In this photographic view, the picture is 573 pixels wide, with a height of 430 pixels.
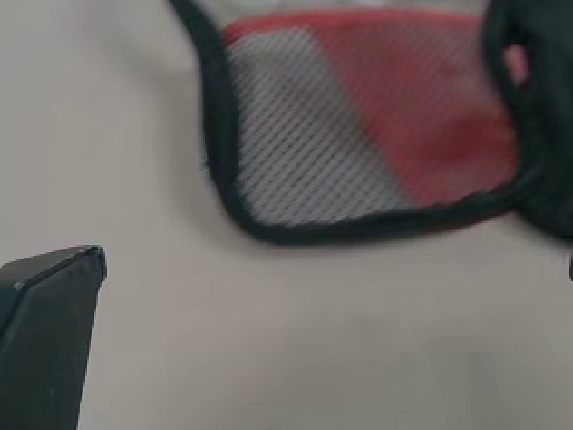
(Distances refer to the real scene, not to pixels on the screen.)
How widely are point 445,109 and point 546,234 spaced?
63mm

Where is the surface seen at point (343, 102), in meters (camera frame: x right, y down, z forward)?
(0.022, -0.043, 0.273)

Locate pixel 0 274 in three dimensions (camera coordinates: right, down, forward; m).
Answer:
(-0.033, 0.007, 0.083)

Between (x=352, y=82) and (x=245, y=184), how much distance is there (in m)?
0.064

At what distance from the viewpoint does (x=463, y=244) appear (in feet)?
0.746

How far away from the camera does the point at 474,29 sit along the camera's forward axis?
29.2 centimetres

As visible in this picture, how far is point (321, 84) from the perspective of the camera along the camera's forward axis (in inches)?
10.92

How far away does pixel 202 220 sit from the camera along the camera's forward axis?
243 millimetres

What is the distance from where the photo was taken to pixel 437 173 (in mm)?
247

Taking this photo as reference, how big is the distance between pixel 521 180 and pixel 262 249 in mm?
86

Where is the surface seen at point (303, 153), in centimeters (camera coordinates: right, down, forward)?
(0.6, -2.2, 25.9)

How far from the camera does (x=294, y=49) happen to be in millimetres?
287

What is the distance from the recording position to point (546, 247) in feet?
0.729

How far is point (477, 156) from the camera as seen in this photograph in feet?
0.813

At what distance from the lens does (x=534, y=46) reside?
0.285m
